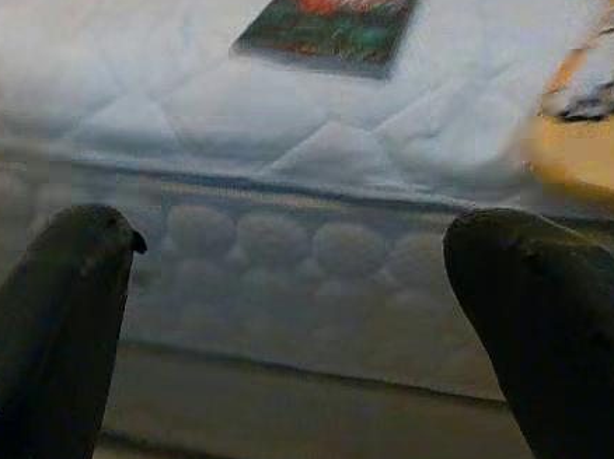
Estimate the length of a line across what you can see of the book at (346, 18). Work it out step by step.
Physical size ≈ 14.3 cm
Edges: (265, 7), (407, 27)
Size in the image = √((407 - 265)² + (27 - 7)²) = 143 px
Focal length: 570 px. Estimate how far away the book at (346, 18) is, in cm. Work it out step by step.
Depth = focal length × physical size / size in the image = 570 × 14.3 / 143 = 57.0 cm
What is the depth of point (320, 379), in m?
0.566
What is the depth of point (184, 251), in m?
0.514
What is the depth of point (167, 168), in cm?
47.8
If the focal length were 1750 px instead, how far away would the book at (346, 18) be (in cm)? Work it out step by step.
Depth = focal length × physical size / size in the image = 1750 × 14.3 / 143 = 175.0 cm
